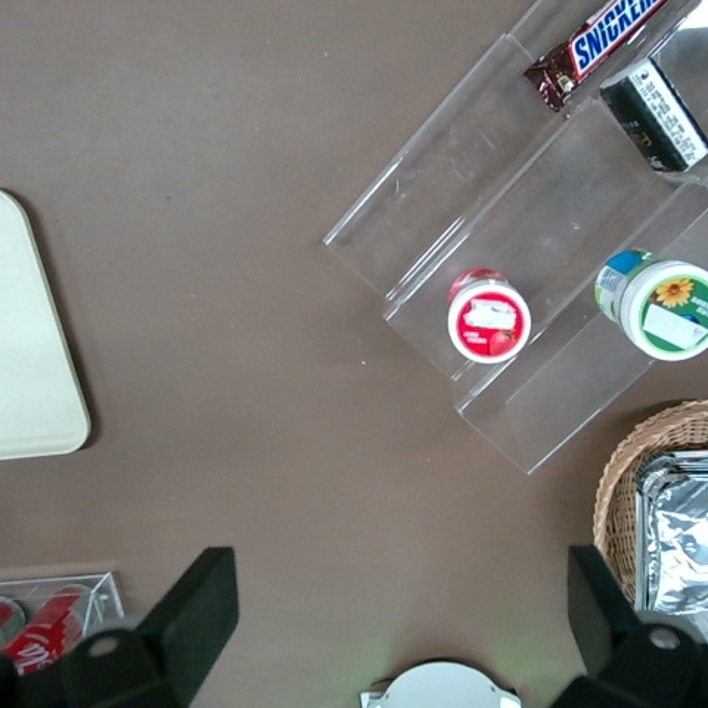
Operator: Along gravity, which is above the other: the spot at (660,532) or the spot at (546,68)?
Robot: It's the spot at (660,532).
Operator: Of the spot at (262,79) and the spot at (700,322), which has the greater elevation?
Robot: It's the spot at (700,322).
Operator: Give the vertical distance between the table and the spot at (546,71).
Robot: It's 1.6 in up.
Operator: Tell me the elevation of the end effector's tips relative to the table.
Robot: I'd estimate 15.8 in.
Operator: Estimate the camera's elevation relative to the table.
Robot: It's 21.1 in up.
